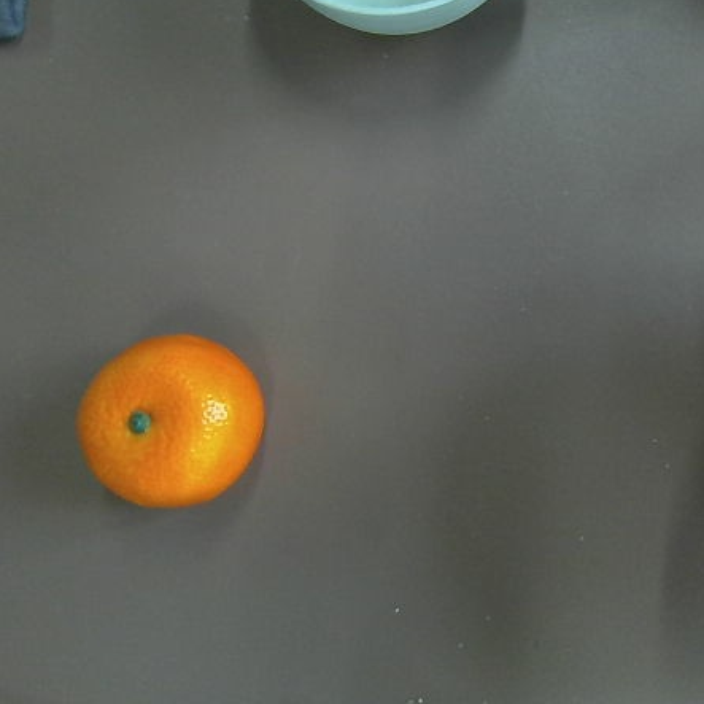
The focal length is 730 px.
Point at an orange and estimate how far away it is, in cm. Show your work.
Location: (172, 413)
Opposite edges: (170, 336), (170, 506)
Span in pixels = 506 - 336 = 170 px
Physical span ≈ 7.0 cm
Distance from the camera = focal length × physical span / span in pixels = 730 × 7.0 / 170 = 30.1 cm
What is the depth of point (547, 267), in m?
0.34
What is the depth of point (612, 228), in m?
0.34
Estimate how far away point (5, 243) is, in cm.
36.2
